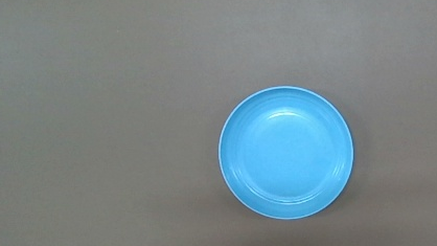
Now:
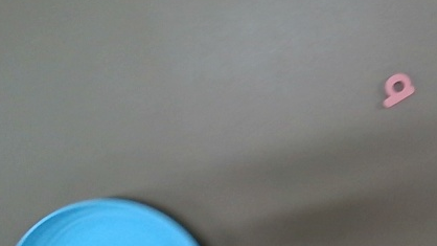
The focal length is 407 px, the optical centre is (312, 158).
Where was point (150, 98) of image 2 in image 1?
[339, 31]
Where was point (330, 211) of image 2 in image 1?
[435, 132]
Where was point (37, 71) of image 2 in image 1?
out of view
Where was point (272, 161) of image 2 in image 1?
[406, 90]
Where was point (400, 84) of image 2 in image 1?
out of view
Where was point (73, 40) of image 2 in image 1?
out of view
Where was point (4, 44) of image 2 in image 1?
out of view
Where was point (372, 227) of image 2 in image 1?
out of view
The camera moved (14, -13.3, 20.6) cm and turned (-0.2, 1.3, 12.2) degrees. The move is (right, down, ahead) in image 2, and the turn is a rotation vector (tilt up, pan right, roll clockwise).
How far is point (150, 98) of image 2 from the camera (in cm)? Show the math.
Same point in image 1: (339, 31)
Lens distortion: small
Without the rotation = (339, 31) rotated by (0.2, -1.3, -12.2) degrees = (302, 28)
Shift in x = 302 - 150 = 152 px
Pixels from centre = 302 - 312 = -10 px
Depth = (focal length * move right - pixels from centre * move ahead) / shift = (407 * 14 - (-10) * 20.6) / 152 = (5698 - (-206)) / 152 = 5904 / 152 = 38.8 cm
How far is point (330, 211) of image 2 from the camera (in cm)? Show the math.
Same point in image 1: (435, 132)
Lens distortion: small
Without the rotation = (435, 132) rotated by (0.2, -1.3, -12.2) degrees = (417, 106)
Shift in y = 106 - 211 = -105 px
Pixels from centre = 106 - 158 = -52 px
Depth = (focal length * move down - pixels from centre * move ahead) / shift = (407 * (-13.3) - (-52) * 20.6) / (-105) = (-5413.1 - (-1071.2)) / (-105) = -4341.9 / (-105) = 41.4 cm
